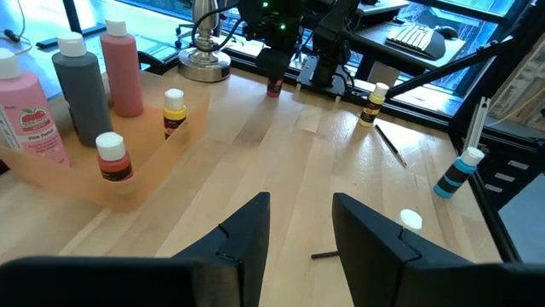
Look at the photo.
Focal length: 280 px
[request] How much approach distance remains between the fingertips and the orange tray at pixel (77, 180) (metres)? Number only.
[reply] 0.196
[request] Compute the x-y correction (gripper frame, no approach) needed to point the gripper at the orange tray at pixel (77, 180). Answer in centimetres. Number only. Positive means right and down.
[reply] [-24.5, 8.1]
